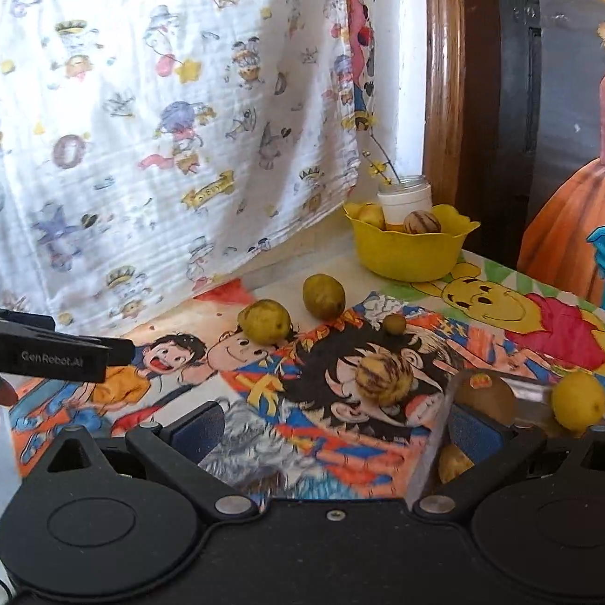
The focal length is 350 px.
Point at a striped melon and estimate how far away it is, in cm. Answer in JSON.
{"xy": [384, 377], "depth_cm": 29.5}
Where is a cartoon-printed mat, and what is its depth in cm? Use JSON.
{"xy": [494, 298], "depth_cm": 51.0}
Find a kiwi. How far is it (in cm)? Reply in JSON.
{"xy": [486, 395], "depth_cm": 26.8}
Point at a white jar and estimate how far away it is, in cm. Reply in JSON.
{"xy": [405, 200], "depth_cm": 47.5}
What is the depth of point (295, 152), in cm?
45.1
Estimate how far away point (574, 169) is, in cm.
57.6
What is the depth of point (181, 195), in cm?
33.7
